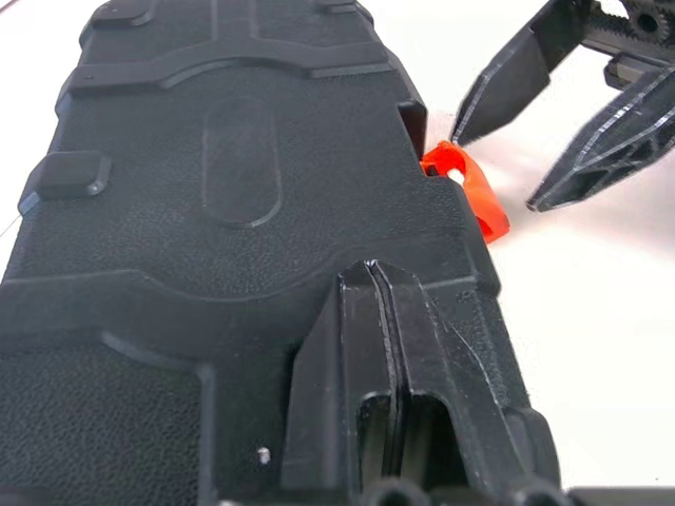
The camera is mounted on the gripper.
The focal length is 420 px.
Is the distance from the camera to the spot at pixel 302,114 greater than the distance to the spot at pixel 180,464? Return a boolean.
Answer:
True
Is the spot at pixel 246,44 nearer the camera than the spot at pixel 346,308, or is it the reverse? Answer in a sentence.
Answer:
I'd say the spot at pixel 346,308.
I want to know how far the spot at pixel 346,308 is from the spot at pixel 264,41. I need it in meters. No need to be exact. Answer in a sentence.
Answer:
That's roughly 0.12 metres.
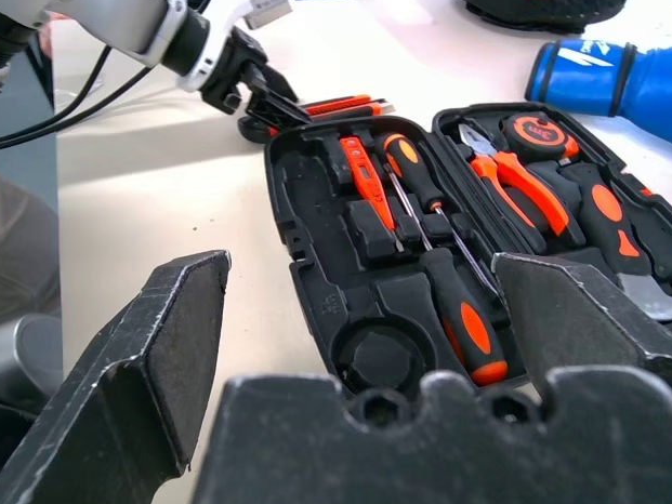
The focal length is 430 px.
Is the distance from the camera to the spot at pixel 395,241 greater than the distance to the spot at pixel 189,314? Return a boolean.
Answer:
True
Is the spot at pixel 317,299 nearer the camera than the spot at pixel 126,235, or is it the reverse? Answer in a sentence.
Answer:
I'd say the spot at pixel 317,299.
I want to know how far the spot at pixel 645,304 is from the spot at pixel 395,241. I need it in meters. No need to be exact. Answer in a sentence.
Answer:
That's roughly 0.16 metres.
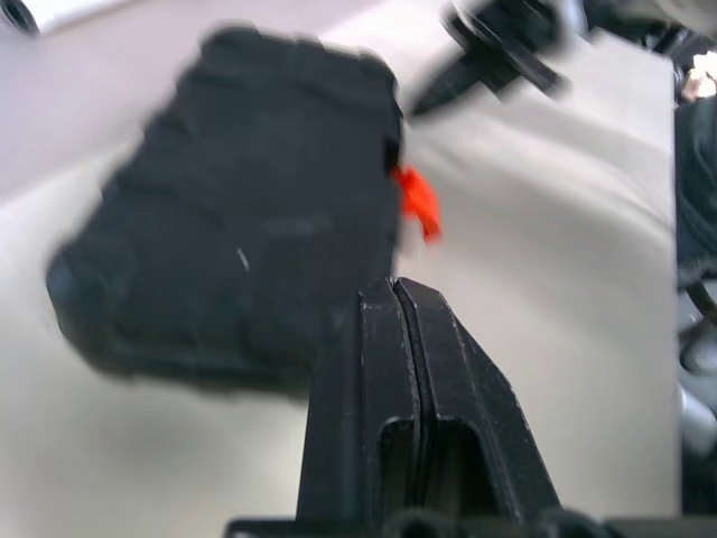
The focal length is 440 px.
Is the distance from the camera to the spot at pixel 503,90 greater than the distance to the spot at pixel 213,76? Return a boolean.
Answer:
True
Is the spot at pixel 660,174 nearer the camera than the spot at pixel 180,368, or is it the reverse? Answer in a sentence.
Answer:
I'd say the spot at pixel 180,368.
I want to know how far the spot at pixel 492,408 is from the spot at pixel 180,368. I need it in meters. No need to be exact. Answer in a sentence.
Answer:
That's roughly 0.13 metres.
